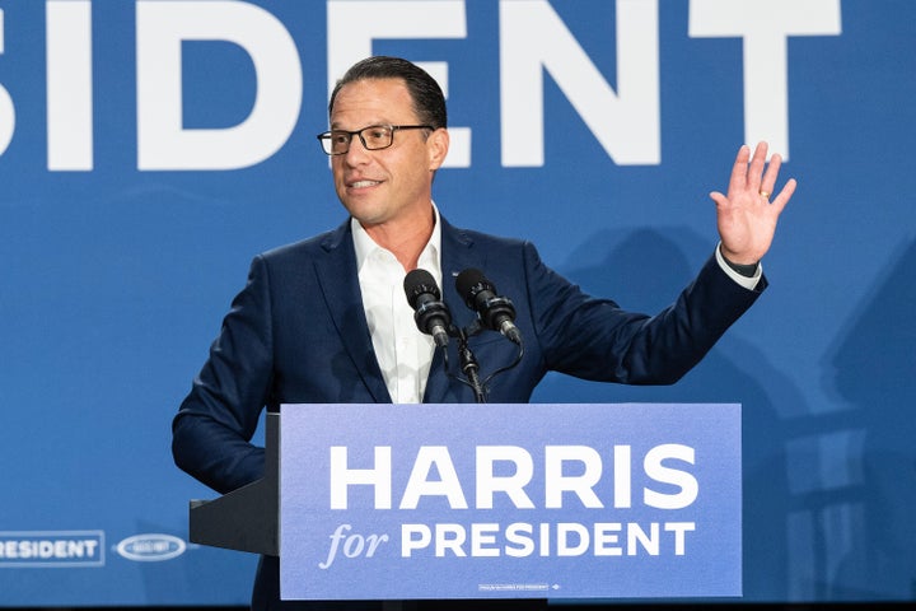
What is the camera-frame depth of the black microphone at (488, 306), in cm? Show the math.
Edge pixels: (468, 268), (516, 344)
Real size across the view ~ 12.4 cm
Apparent size = sqrt((516 - 468)**2 + (344 - 268)**2) = 90 px
Focal length ~ 6980 px
Distance from the camera = focal length * real size / apparent size = 6980 * 12.4 / 90 = 961.7 cm
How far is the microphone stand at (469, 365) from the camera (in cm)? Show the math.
Edge pixels: (458, 328), (481, 403)
Real size across the view ~ 10.7 cm
Apparent size = sqrt((481 - 458)**2 + (403 - 328)**2) = 78 px
Distance from the camera = focal length * real size / apparent size = 6980 * 10.7 / 78 = 957.5 cm
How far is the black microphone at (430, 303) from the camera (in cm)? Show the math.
Edge pixels: (414, 269), (443, 347)
Real size across the view ~ 11.4 cm
Apparent size = sqrt((443 - 414)**2 + (347 - 269)**2) = 83 px
Distance from the camera = focal length * real size / apparent size = 6980 * 11.4 / 83 = 958.7 cm
